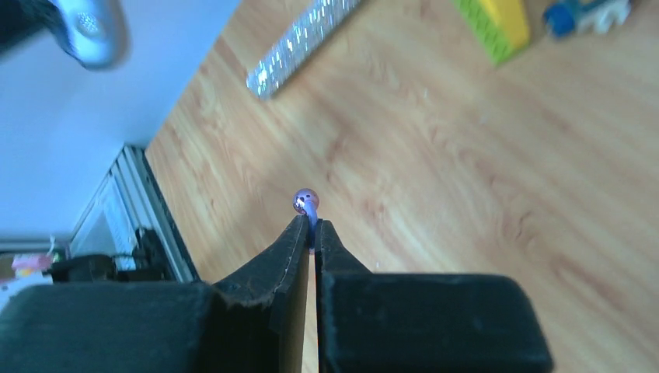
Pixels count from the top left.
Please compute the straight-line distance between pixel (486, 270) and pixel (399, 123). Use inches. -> 6 in
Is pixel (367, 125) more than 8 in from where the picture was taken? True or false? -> true
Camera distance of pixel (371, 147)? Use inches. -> 15 in
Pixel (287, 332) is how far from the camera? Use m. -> 0.07 m
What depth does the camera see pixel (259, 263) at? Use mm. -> 92 mm
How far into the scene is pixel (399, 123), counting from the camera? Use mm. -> 354 mm
